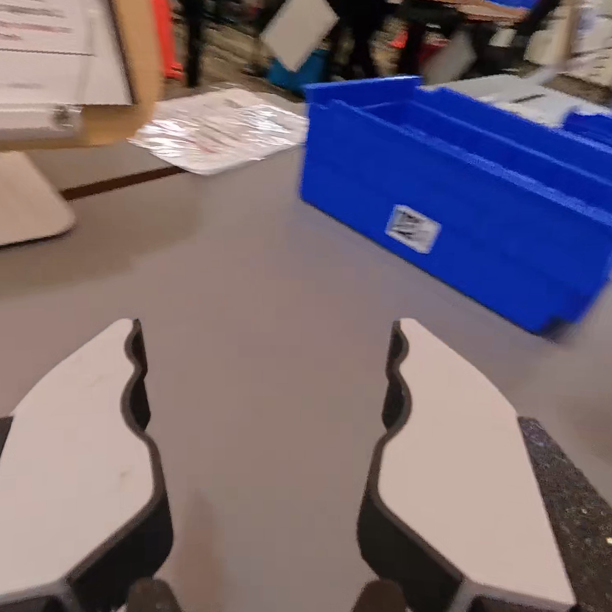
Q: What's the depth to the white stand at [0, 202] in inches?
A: 13.7 inches
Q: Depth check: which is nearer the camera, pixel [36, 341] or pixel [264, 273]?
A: pixel [36, 341]
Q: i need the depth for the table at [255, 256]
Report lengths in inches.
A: 15.0 inches
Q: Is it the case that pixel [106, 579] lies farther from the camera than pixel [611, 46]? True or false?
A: false
